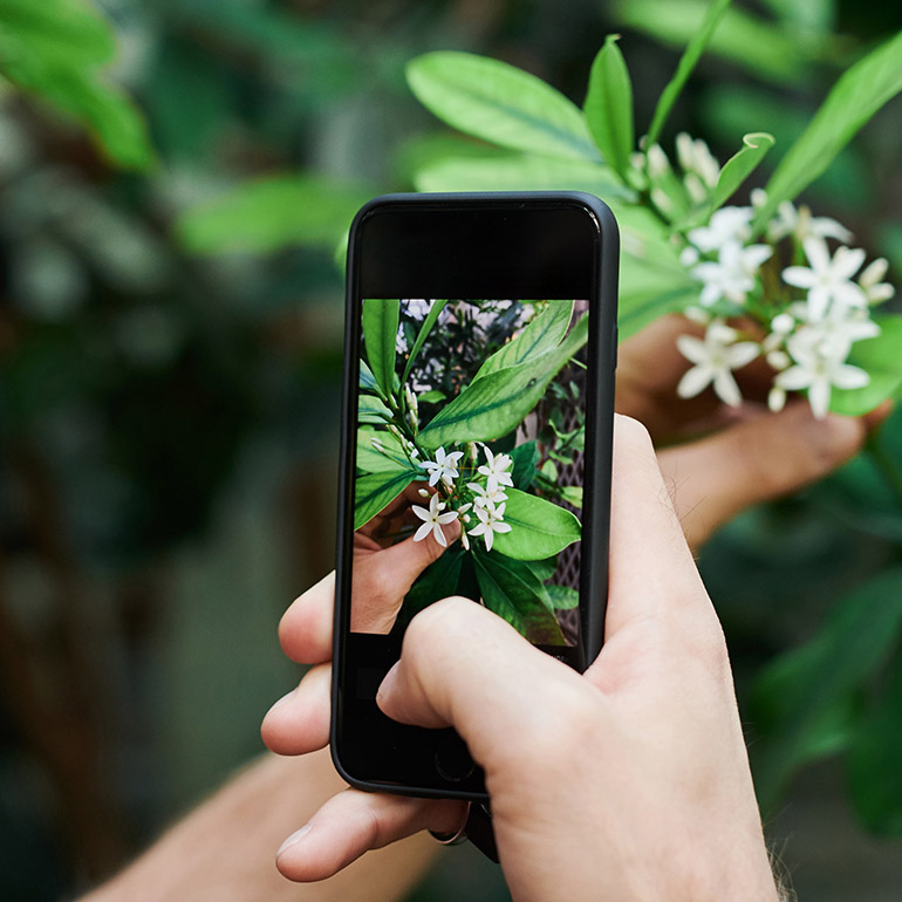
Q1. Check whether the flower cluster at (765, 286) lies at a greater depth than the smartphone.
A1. yep

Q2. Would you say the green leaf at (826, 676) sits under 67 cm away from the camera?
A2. yep

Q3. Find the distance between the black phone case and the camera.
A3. 30.3 cm.

